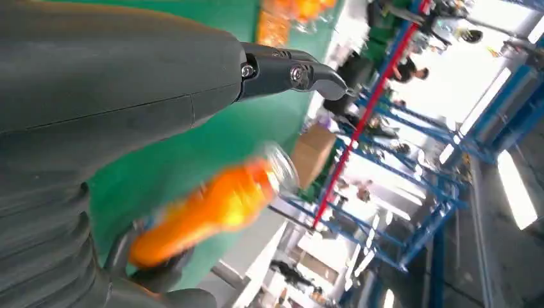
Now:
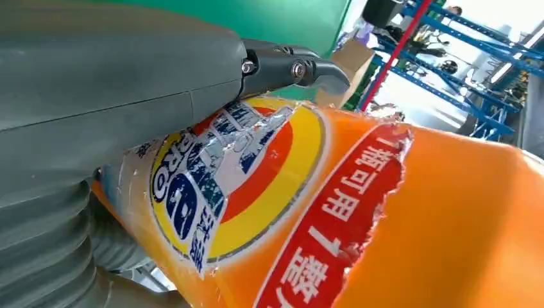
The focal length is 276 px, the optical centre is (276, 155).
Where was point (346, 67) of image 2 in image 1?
[312, 147]
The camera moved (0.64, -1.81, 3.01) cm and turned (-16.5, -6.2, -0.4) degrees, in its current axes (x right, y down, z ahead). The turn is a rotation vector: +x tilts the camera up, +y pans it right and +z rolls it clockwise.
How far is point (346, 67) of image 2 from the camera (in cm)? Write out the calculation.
Same point in image 1: (312, 147)
Lens distortion: small
Corrected for the turn = (312, 147) rotated by (16.5, 6.2, 0.4) degrees = (346, 64)
Parallax in y = 64 - 67 = -3 px, too small to triangulate
Depth by eye ≈ 104.1 cm
